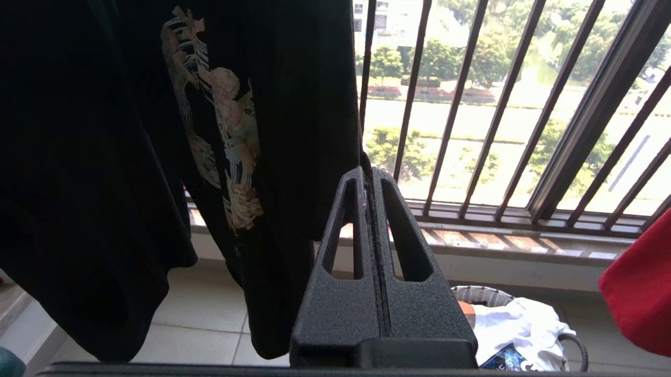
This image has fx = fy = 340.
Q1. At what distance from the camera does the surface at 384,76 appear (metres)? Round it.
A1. 1.01

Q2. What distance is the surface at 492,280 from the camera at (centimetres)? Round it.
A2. 134

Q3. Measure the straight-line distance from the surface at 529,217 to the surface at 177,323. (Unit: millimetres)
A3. 1356

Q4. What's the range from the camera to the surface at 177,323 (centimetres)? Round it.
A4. 123

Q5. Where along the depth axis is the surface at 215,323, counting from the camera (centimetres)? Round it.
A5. 123

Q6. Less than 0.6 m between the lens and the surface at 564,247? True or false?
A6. False

